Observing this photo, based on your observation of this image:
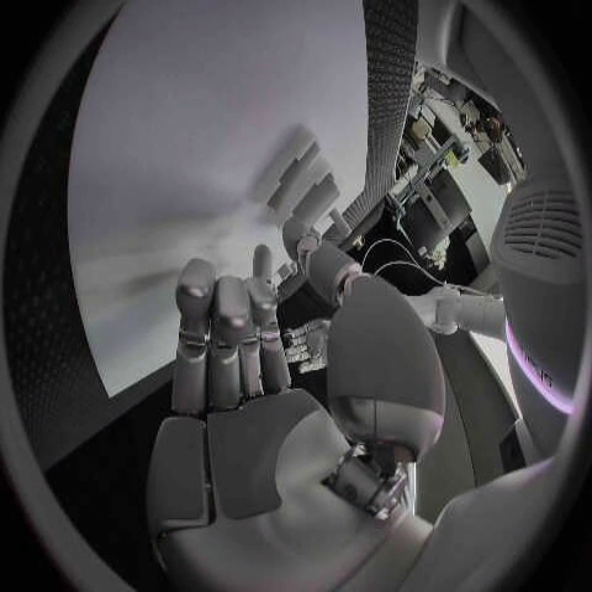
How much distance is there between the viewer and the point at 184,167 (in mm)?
64

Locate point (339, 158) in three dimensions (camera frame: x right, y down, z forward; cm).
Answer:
(5.3, -12.3, 15.7)

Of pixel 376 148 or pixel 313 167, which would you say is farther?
pixel 376 148

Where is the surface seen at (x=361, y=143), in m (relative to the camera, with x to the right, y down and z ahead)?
(0.086, -0.149, 0.160)

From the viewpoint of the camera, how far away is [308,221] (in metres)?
0.15

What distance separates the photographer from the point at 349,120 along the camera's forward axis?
0.11 meters

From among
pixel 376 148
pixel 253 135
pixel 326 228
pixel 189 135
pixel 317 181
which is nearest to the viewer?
pixel 189 135

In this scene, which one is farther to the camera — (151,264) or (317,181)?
(317,181)

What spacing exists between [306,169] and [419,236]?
4.304 ft

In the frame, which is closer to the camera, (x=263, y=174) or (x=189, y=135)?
(x=189, y=135)

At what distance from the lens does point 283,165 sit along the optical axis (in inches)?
4.23

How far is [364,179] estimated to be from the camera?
0.890 ft

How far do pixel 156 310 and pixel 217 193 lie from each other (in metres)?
0.10

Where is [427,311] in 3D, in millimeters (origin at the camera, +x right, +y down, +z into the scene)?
(415, 39, 409)

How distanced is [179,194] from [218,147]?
3.0 cm

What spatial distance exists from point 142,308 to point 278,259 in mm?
203

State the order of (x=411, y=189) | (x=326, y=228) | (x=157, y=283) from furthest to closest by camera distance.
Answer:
(x=411, y=189) → (x=326, y=228) → (x=157, y=283)

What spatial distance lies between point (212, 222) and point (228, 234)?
2.6cm

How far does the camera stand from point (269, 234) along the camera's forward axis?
0.19 metres

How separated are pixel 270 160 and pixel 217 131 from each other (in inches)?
1.89

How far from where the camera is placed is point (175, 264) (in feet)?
0.35

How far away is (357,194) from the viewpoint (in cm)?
31.0

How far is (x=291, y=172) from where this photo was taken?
0.370 feet
